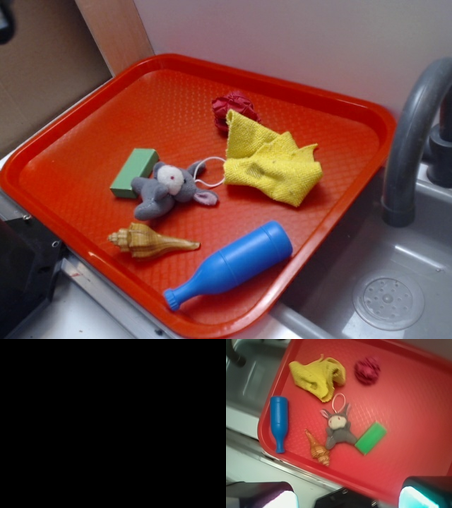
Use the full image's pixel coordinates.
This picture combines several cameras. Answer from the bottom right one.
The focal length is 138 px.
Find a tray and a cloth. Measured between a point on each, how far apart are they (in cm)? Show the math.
Tray: at (433, 434), depth: about 26.5 cm
Cloth: at (317, 376), depth: about 26.1 cm
Offset across the image: about 25.4 cm
Depth offset = 26.5 - 26.1 = 0.4 cm
Total distance = sqrt(offset across the image^2 + depth offset^2) = sqrt(25.4^2 + 0.4^2) = 25.4 cm
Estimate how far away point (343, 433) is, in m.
0.25
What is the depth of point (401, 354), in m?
0.27
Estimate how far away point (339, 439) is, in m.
0.26
